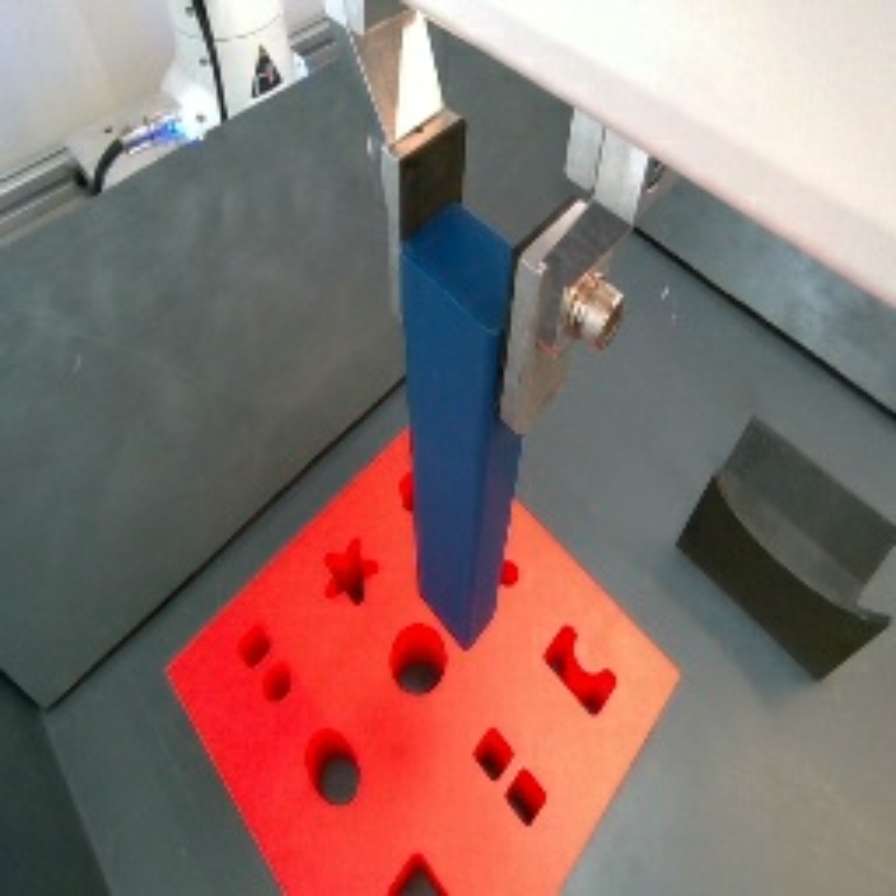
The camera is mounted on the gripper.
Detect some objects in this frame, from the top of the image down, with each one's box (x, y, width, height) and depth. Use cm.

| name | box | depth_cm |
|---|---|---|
| black curved block | [679, 420, 217, 259] | 42.4 |
| red shape sorter board | [168, 434, 511, 462] | 31.8 |

